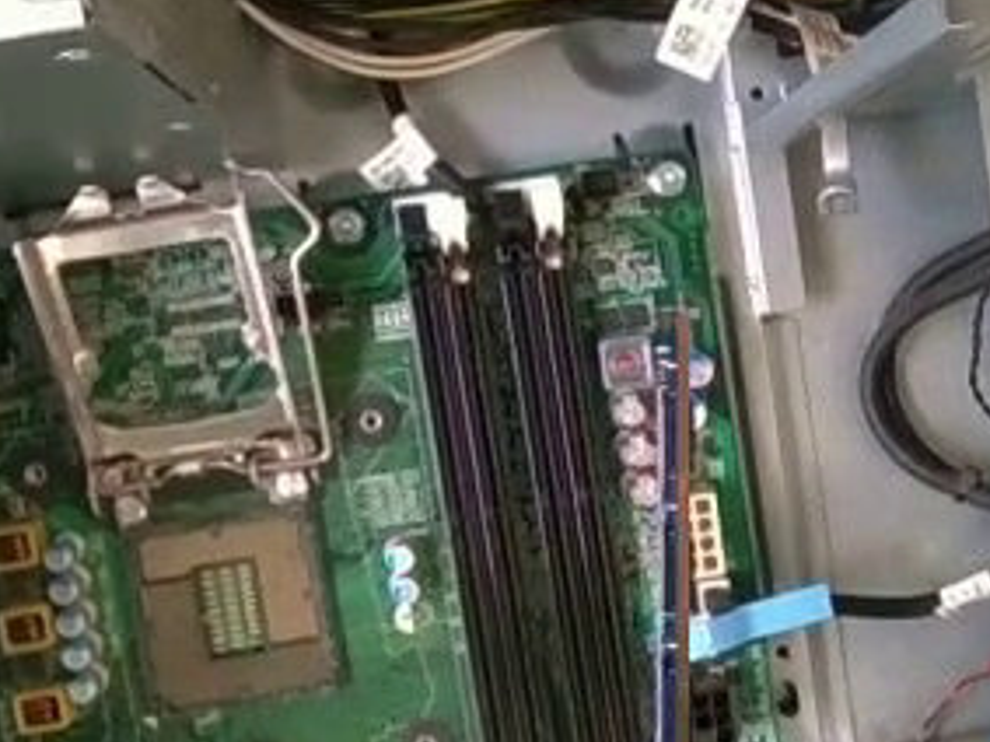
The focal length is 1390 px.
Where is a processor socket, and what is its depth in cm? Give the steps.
Pixel: (211, 600)
Opposite edges: (146, 626), (321, 595)
Apparent span = √((321 - 146)² + (626 - 595)²) = 178 px
Physical span ≈ 3.9 cm
Distance from the camera = focal length × physical span / apparent span = 1390 × 3.9 / 178 = 30.5 cm
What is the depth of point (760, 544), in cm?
32.5
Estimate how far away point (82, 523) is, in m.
0.304
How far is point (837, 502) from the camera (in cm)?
33.0
